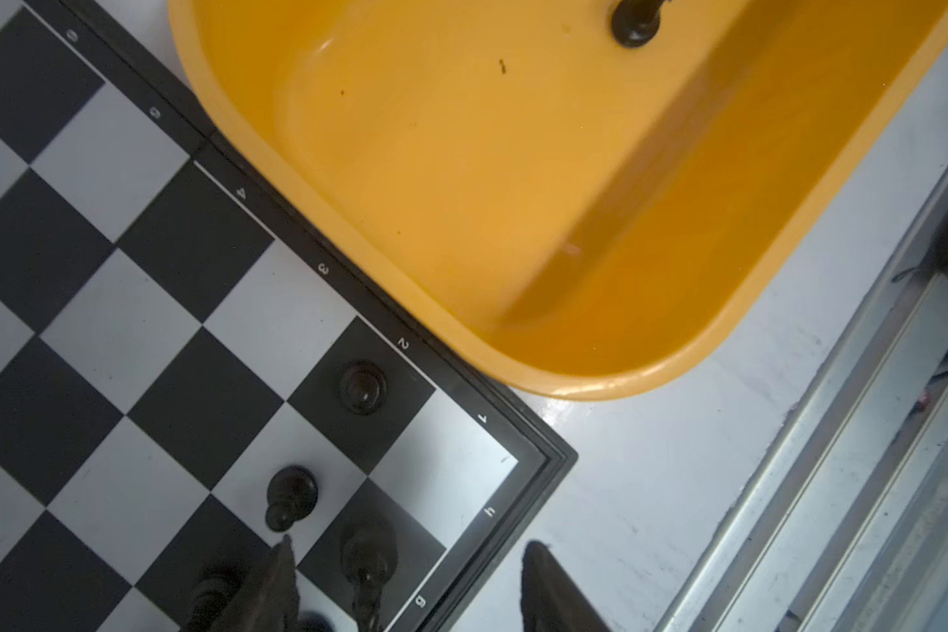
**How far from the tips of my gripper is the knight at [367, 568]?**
~1.9 in

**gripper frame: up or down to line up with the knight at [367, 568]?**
down

